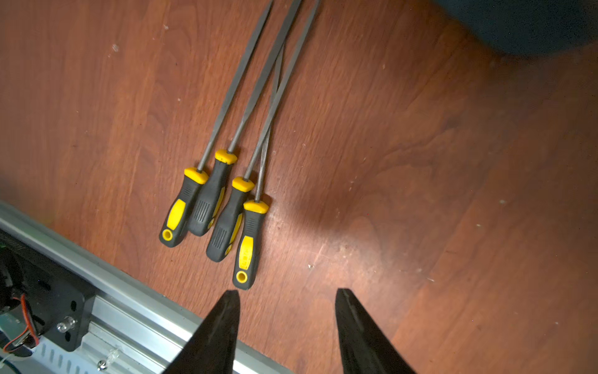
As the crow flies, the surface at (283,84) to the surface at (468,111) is 112 mm.
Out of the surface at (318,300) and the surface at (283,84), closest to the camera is the surface at (283,84).
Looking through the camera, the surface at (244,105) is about 146 mm away.
